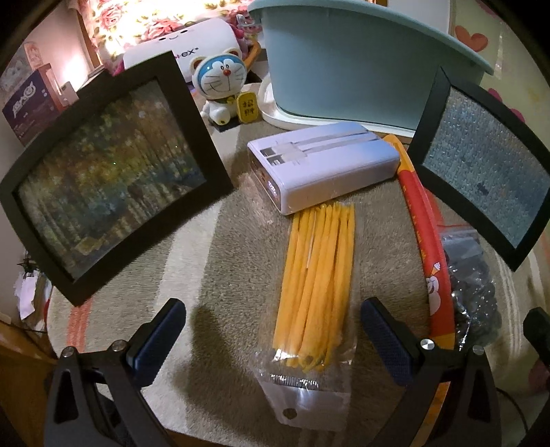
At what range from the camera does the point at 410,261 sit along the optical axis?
0.13 metres

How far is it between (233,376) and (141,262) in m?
0.11

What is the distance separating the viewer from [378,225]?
152 millimetres

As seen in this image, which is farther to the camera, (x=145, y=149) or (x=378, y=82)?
(x=378, y=82)

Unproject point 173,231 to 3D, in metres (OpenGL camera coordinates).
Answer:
(-0.080, 0.005, -0.160)

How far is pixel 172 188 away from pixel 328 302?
0.13m

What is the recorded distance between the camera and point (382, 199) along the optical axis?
0.16m

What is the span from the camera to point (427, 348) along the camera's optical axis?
58mm

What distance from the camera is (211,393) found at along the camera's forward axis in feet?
0.33

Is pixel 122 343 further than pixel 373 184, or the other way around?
pixel 373 184

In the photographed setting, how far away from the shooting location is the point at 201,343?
4.58 inches

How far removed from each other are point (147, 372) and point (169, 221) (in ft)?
0.39

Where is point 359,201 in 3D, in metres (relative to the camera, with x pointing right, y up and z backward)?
(0.074, 0.030, -0.164)

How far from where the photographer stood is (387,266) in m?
0.13

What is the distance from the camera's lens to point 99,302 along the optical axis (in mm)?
130

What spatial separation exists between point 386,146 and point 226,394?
22.6 centimetres

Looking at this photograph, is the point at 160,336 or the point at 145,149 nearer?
the point at 160,336

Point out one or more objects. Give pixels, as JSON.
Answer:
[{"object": "clear sleeve", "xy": [315, 298]}]
